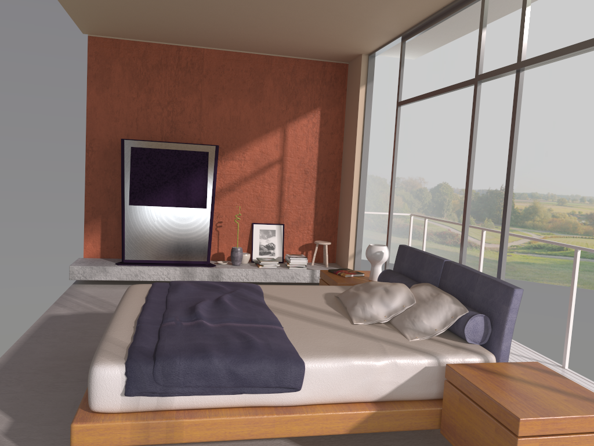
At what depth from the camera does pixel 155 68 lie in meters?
6.79

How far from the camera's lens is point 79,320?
4.99 metres

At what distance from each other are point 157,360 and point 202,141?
4866 millimetres

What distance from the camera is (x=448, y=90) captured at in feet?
15.7

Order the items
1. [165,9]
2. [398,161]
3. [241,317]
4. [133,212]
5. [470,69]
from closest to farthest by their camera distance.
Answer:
[241,317], [165,9], [133,212], [470,69], [398,161]

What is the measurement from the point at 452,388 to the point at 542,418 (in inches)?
22.1

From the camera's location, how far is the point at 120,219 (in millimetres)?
6882

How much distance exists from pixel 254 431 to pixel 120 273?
4.30 metres

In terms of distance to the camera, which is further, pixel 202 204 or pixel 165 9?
pixel 202 204

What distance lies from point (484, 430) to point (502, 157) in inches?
836

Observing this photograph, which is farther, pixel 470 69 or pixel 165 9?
pixel 470 69

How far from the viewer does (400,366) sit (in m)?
2.80

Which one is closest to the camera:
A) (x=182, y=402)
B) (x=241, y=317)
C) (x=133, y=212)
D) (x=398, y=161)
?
(x=182, y=402)

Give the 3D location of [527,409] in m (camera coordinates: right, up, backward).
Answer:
(1.01, -0.81, -2.24)

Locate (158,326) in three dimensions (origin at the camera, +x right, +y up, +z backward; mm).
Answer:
(-821, -611, -3054)

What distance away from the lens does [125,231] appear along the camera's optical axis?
647cm

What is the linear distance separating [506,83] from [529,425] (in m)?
21.9

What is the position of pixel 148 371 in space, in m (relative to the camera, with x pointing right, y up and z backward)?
(-0.72, -0.72, -2.50)

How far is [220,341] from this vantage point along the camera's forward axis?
9.18 ft

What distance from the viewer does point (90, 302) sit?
5682 mm

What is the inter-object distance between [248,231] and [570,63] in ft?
61.2

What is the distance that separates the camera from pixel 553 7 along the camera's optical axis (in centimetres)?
2059

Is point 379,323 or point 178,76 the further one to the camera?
point 178,76
